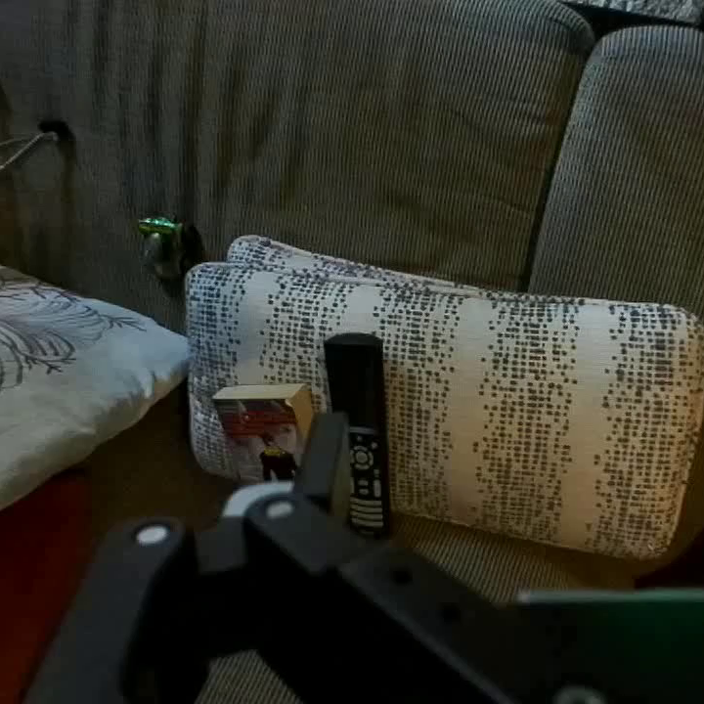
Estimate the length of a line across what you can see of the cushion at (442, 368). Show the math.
Actual size ≈ 24.9 cm
Edge pixels: (428, 516), (450, 288)
Size in pixels = sqrt((450 - 428)^2 + (516 - 288)^2) = 229 px
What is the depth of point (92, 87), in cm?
92.0
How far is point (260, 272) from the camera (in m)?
0.796
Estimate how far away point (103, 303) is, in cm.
99.1
